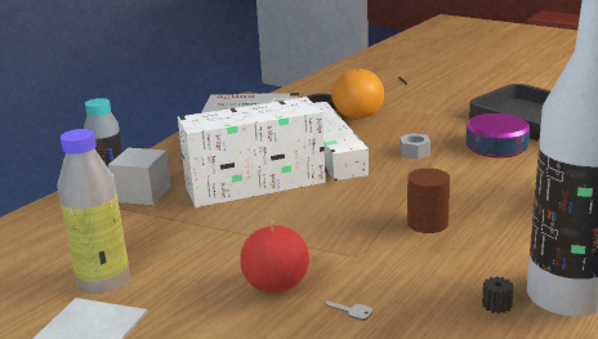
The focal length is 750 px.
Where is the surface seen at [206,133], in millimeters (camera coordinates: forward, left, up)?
(877, 106, 42)

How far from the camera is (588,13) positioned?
589 mm

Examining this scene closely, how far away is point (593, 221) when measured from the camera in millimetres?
634

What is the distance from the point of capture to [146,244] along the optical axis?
83.9 cm

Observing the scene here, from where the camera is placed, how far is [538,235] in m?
0.672

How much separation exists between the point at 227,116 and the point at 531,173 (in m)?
0.391

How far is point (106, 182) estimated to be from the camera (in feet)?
2.364

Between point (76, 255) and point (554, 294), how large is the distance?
452mm

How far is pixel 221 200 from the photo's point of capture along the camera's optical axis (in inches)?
36.06

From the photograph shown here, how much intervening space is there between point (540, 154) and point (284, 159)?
0.356 m

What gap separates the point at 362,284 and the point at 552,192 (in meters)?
0.208

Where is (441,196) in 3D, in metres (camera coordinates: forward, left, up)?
(0.810, -0.154, -0.029)

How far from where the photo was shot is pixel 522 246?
79.0cm

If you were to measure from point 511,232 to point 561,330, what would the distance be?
6.90 inches

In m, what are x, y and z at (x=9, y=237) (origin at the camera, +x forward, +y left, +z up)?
(0.869, 0.325, -0.077)

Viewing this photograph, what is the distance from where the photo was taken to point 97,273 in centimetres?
74.5

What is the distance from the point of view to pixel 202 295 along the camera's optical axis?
741mm
